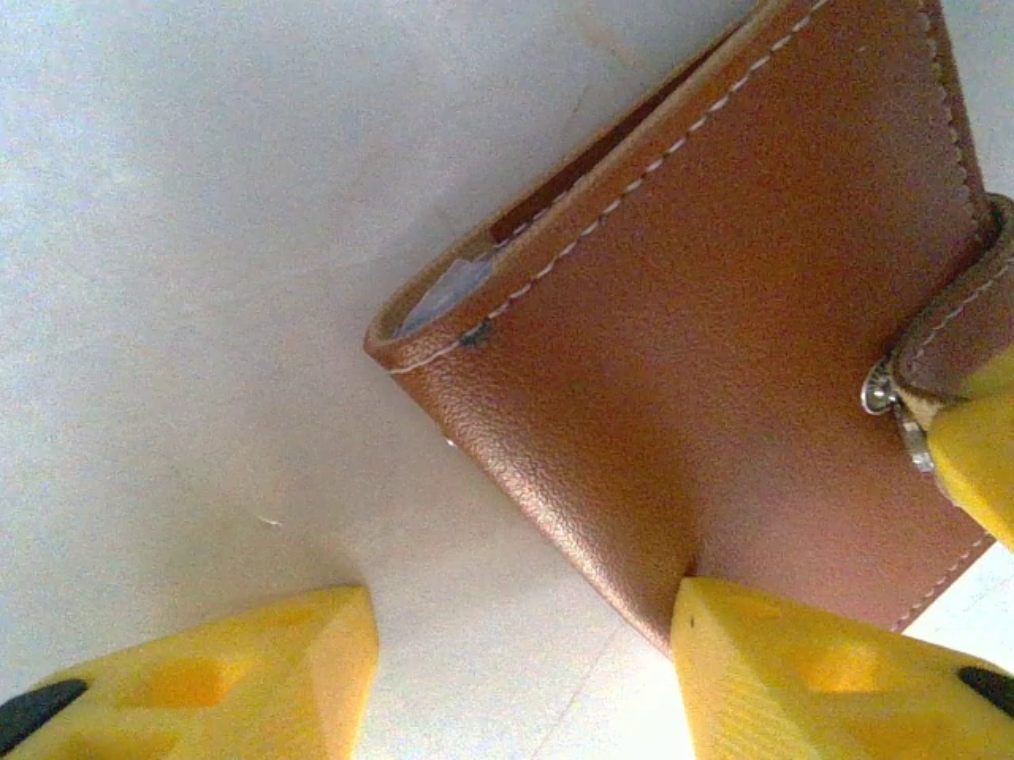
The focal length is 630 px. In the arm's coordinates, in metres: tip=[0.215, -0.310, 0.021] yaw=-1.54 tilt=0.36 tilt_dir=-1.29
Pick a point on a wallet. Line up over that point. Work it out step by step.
Wallet: pixel (645, 347)
Spot straight below the gripper: (507, 590)
Error right in the image: about 0.011 m
Error up in the image: about 0.044 m
Image right, in the arm's axes = (cos(yaw), sin(yaw)) = (cos(-1.54), sin(-1.54)) = (0.031, -1.000)
Image up, in the arm's axes = (-sin(yaw), cos(yaw)) = (1.000, 0.031)
Move = error right * image right + error up * image up = 0.011 * (0.031, -1.000) + 0.044 * (1.000, 0.031) = (0.044, -0.010) m
Target = tip + move = (0.215, -0.310) + (0.044, -0.010) = (0.259, -0.320) m
Distance to move = sqrt(0.044^2 + (-0.010)^2) = 0.045 m
Lined up before moving (within 0.02 m)? 0.045 >= 0.02, so no
